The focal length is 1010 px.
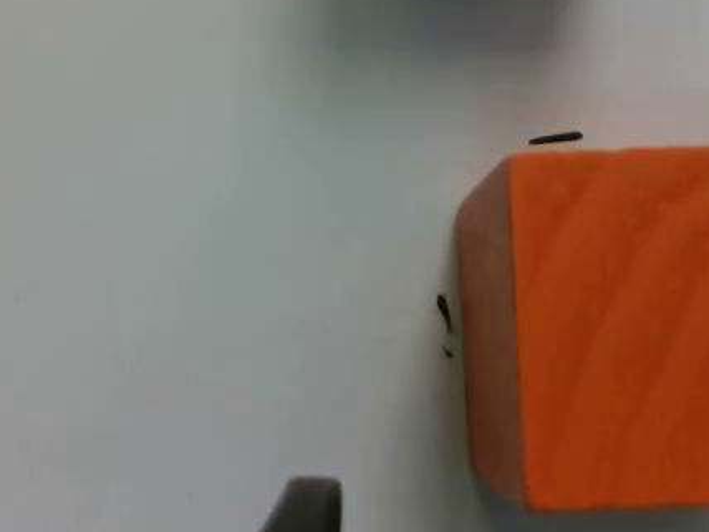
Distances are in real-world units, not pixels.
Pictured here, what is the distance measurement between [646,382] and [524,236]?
2.5cm

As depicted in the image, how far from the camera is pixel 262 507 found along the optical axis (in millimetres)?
182

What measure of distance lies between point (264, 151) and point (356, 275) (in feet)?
0.094

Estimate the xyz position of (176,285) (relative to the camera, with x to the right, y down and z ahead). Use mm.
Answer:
(-32, 4, 184)

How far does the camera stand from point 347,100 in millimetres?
189

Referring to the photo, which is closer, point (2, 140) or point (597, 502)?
point (597, 502)

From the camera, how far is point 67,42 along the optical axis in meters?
0.187

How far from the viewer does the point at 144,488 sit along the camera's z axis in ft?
0.594

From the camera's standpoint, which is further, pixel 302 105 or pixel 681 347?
pixel 302 105

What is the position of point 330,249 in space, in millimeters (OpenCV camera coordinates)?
(-4, -3, 186)

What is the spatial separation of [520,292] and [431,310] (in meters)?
0.053

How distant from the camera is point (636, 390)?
0.132 meters

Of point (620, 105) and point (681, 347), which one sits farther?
point (620, 105)

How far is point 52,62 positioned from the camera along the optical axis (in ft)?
0.613

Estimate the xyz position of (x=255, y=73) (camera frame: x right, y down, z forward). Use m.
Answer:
(-0.018, -0.036, 0.189)

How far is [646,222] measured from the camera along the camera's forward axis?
134 millimetres

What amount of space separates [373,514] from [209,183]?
6.8 cm

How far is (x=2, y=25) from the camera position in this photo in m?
0.187

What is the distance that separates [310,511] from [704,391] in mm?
58

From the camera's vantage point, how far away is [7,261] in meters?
0.183
